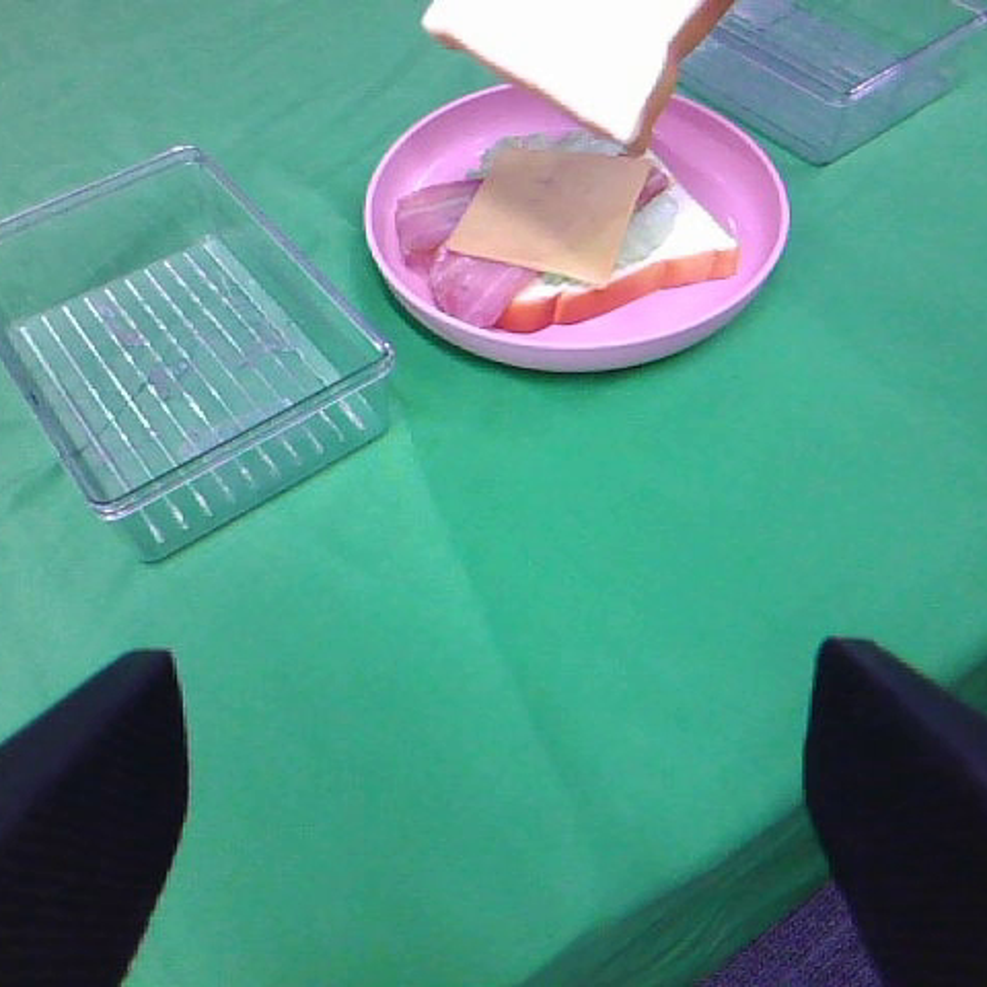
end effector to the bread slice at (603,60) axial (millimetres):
315
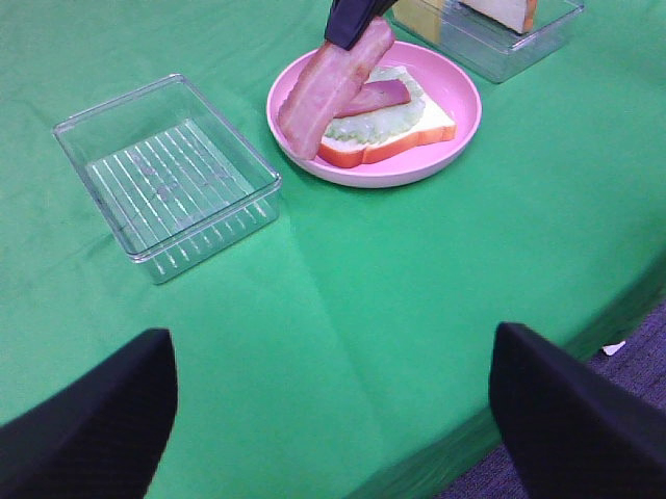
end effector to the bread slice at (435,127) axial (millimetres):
395
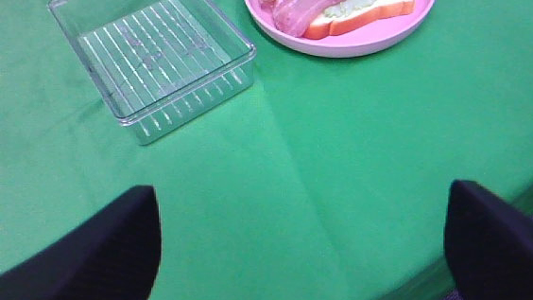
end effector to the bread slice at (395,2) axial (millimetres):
395
